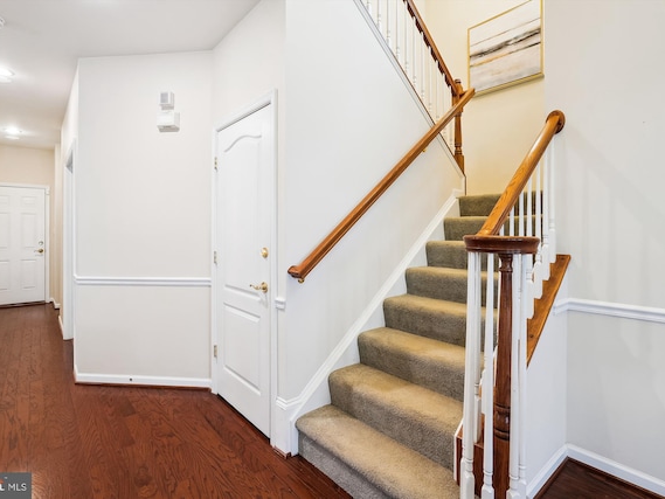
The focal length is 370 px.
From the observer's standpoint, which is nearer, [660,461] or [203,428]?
[660,461]

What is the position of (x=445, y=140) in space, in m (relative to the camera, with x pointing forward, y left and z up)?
(3.12, -0.95, 0.91)

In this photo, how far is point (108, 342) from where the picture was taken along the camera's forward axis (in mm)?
2915

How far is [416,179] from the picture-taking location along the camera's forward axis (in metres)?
2.74

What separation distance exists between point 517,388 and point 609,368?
3.01 ft

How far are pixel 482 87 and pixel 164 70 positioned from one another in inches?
116

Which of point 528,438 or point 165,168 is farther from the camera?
point 165,168

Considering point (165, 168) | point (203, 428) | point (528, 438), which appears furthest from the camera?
point (165, 168)

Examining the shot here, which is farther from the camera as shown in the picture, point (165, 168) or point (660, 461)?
point (165, 168)

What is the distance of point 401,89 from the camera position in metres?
2.61

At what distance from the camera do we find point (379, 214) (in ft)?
7.93

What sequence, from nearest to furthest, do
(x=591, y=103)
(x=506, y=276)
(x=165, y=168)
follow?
(x=506, y=276)
(x=591, y=103)
(x=165, y=168)

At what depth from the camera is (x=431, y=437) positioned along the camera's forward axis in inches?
63.0

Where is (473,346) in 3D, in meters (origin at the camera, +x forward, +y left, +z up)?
(1.28, -0.48, -0.33)

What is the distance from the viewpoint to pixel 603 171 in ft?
5.97

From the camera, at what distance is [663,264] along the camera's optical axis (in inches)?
65.3

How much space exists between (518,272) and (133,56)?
314 centimetres

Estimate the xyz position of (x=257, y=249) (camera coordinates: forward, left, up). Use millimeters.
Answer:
(2216, 449, 0)

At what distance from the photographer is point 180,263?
2.87 metres

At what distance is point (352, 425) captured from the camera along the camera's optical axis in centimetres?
188

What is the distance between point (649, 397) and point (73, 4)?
375cm

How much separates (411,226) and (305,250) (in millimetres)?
1004

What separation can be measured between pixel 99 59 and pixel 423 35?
8.41ft
